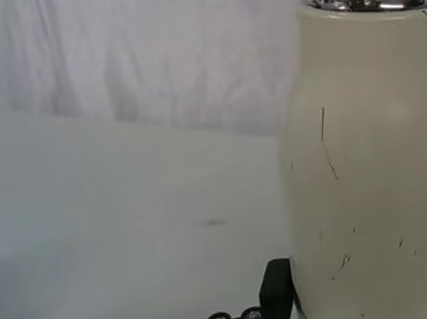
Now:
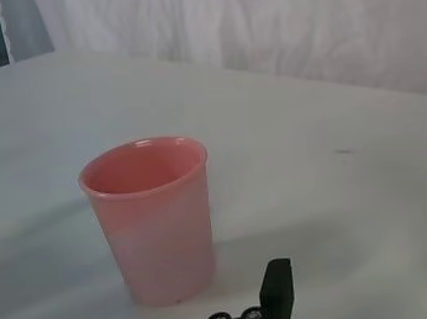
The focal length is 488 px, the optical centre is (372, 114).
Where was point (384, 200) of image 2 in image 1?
[251, 285]
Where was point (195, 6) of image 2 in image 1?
[76, 50]
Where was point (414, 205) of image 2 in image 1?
hidden
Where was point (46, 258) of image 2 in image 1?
out of view
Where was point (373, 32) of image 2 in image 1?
[269, 73]
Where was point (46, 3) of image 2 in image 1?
out of view
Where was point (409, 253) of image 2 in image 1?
out of view
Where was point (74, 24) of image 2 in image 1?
out of view
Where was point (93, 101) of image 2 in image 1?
out of view
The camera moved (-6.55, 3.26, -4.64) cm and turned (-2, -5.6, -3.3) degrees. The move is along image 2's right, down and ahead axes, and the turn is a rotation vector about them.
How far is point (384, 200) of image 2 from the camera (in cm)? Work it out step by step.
Match in image 1: (251, 285)
Lens distortion: small
Corrected for the turn = (251, 285) rotated by (2, 5.6, 3.3) degrees = (293, 257)
Disparity in x = 293 - 384 = -91 px
Pixels from centre = 293 - 372 = -79 px
Depth = (focal length × move right - pixels from centre × move ahead) / disparity = (488 × (-6.55) - (-79) × (-4.64)) / (-91) = (-3196.4 - 366.56) / (-91) = -3562.96 / (-91) = 39.2 cm
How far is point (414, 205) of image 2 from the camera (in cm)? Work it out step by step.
Match in image 1: hidden, so can't triangulate
Depth by eye ≈ 37.9 cm
